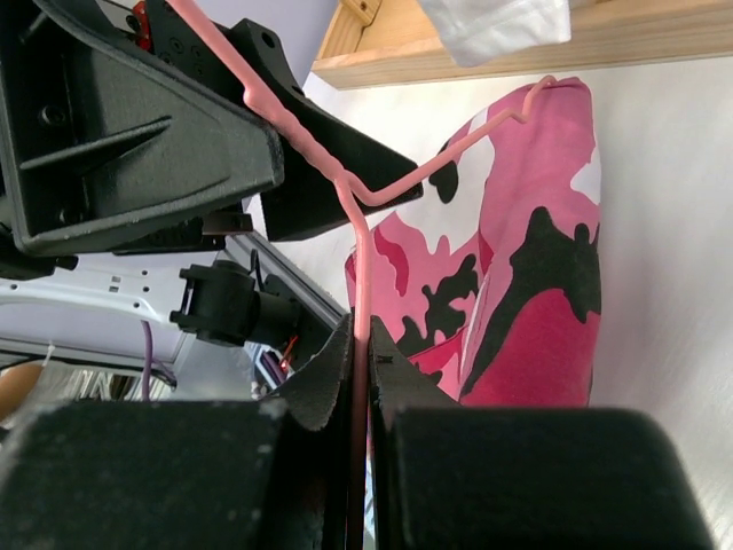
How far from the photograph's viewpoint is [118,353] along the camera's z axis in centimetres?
76.7

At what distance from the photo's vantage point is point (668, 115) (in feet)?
1.018

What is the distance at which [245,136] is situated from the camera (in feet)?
0.330

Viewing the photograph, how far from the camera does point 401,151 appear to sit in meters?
0.515

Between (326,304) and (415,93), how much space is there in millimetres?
270

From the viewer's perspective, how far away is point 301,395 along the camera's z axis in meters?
0.083

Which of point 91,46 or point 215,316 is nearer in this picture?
point 91,46

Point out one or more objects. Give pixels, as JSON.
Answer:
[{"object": "pink wire hanger", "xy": [361, 258]}]

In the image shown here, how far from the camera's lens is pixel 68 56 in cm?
13.2

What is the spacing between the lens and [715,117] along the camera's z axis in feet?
0.947

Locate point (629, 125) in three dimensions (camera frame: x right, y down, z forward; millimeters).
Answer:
(193, -110, 329)

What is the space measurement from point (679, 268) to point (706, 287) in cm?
1.8

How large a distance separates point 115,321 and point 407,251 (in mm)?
562

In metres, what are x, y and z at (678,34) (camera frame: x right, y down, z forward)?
(0.207, -0.160, 0.297)

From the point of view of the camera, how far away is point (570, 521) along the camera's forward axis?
0.029 m

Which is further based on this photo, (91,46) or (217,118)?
(91,46)

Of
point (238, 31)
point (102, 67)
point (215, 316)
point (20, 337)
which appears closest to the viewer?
point (102, 67)

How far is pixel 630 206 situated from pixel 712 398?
0.133 meters
